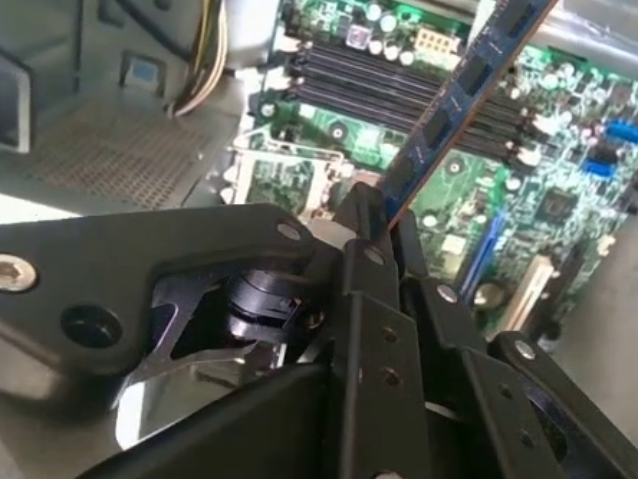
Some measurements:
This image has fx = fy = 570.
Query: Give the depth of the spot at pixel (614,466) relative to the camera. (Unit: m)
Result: about 0.088 m
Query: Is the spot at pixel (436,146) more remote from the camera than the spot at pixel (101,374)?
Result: yes
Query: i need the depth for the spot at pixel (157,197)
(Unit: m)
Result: about 0.249 m
